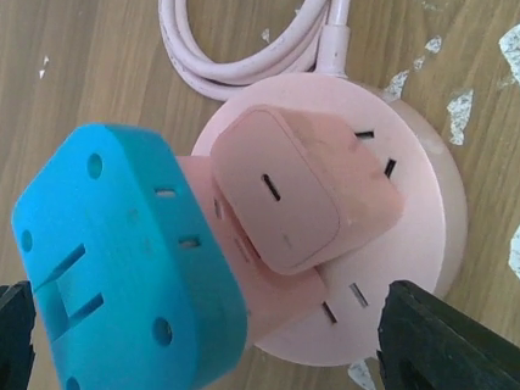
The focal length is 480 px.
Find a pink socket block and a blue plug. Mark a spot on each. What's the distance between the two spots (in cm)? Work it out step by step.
Pink socket block: pixel (308, 191), depth ≈ 11.6 cm
Blue plug: pixel (141, 304), depth ≈ 9.9 cm
Offset in the image plane ≈ 4.4 cm
Depth offset = 11.6 − 9.9 = 1.7 cm
Total distance = √(offset in the image plane² + depth offset²) = √(4.4² + 1.7²) = 4.7 cm
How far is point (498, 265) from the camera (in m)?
0.151
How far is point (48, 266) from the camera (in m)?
0.122
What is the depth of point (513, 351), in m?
0.064
